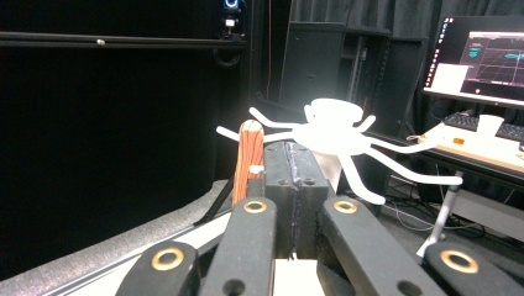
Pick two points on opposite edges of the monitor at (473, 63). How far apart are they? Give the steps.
Real size ≈ 37.4 cm
Endpoints: (473, 16), (473, 101)
Size in pixels = 101 − 16 = 85 px
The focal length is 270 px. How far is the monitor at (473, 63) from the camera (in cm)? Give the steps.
Distance from the camera = focal length × real size ÷ size in pixels = 270 × 37.4 ÷ 85 = 118.8 cm
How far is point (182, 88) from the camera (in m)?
1.283
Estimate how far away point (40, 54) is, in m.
0.877
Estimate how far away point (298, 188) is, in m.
0.080
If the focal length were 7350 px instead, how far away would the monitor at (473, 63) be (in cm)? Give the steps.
Distance from the camera = focal length × real size ÷ size in pixels = 7350 × 37.4 ÷ 85 = 3234.0 cm
